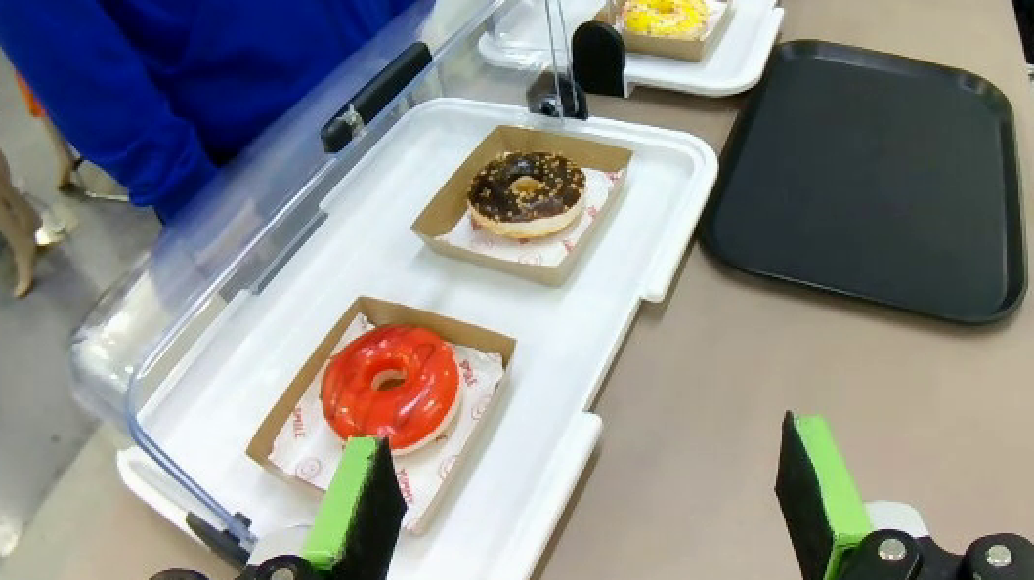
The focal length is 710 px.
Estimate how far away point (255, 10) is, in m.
0.63
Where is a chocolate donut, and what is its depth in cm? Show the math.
Location: (526, 194)
Edge pixels: (468, 195), (583, 195)
Span in the image = 583 - 468 = 115 px
Real span ≈ 9.2 cm
Depth = focal length · real span / span in the image = 710 · 9.2 / 115 = 56.8 cm
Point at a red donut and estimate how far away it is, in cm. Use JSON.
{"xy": [391, 385], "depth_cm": 43.8}
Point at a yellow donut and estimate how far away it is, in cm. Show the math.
Location: (657, 12)
Edge pixels: (622, 13), (708, 13)
Span in the image = 708 - 622 = 86 px
Real span ≈ 9.5 cm
Depth = focal length · real span / span in the image = 710 · 9.5 / 86 = 78.4 cm
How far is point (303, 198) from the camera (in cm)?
34.5
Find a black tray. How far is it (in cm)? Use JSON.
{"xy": [870, 180], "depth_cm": 55.7}
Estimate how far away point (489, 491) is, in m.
0.41
